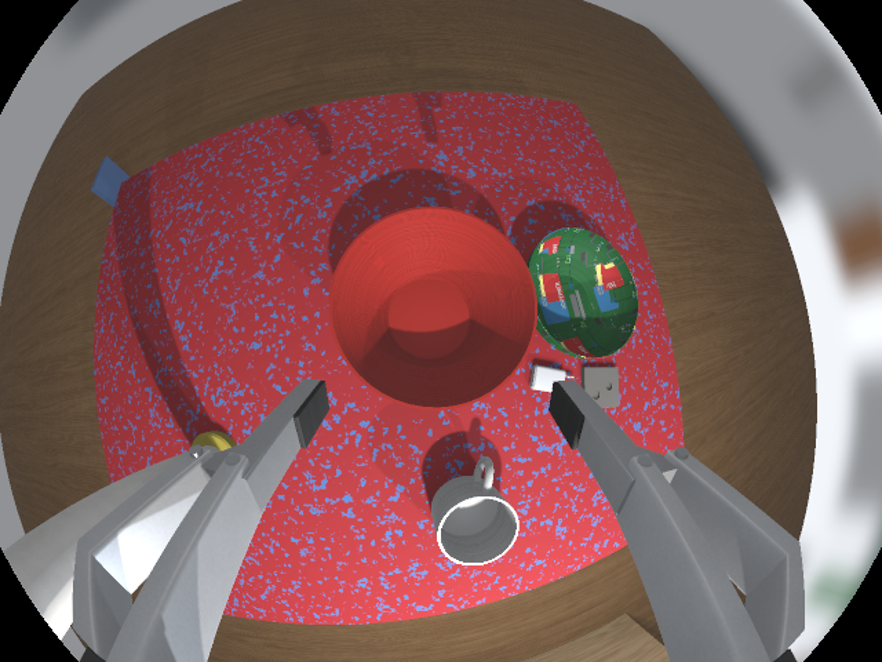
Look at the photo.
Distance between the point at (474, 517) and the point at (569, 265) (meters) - 0.38m
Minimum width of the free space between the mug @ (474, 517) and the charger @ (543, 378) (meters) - 0.11m
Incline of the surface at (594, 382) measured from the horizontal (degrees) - 1°
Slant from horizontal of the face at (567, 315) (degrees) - 0°
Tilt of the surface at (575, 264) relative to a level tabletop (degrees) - 31°
